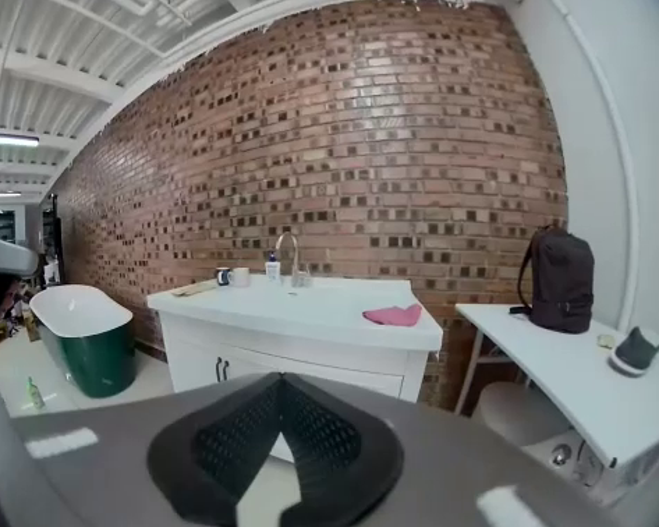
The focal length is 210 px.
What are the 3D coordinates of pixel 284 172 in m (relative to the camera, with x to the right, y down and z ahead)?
(-0.214, -0.468, 1.008)

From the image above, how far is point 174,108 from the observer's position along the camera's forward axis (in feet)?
3.558

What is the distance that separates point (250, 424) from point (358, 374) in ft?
1.794

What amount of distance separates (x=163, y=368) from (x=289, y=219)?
160.1 cm

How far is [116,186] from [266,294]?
194.3cm

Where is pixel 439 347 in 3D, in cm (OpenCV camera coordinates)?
(26.8, 19.6, 47.3)

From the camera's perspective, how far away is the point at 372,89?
2.911ft

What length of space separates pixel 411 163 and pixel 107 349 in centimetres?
198.9

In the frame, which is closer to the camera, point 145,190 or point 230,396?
point 230,396

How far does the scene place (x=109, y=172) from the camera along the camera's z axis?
51.01 inches

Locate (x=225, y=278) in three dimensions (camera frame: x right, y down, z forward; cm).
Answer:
(-54.8, 7.7, 101.6)

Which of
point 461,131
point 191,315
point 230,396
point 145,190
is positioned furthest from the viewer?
point 145,190

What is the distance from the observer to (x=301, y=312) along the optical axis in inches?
25.48

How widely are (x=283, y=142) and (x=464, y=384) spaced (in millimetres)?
1492

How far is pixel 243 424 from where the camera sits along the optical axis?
0.068 metres

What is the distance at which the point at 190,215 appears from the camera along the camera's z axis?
1.142 m

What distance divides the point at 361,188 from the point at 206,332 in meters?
0.888

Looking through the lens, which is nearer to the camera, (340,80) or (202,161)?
(340,80)

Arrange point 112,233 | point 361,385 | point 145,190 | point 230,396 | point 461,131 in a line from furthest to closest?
point 112,233 → point 145,190 → point 461,131 → point 361,385 → point 230,396

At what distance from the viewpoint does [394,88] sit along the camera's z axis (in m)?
0.870

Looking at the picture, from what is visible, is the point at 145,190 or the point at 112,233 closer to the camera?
the point at 145,190

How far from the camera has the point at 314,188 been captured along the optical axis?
39.12 inches

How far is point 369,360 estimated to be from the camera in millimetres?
543
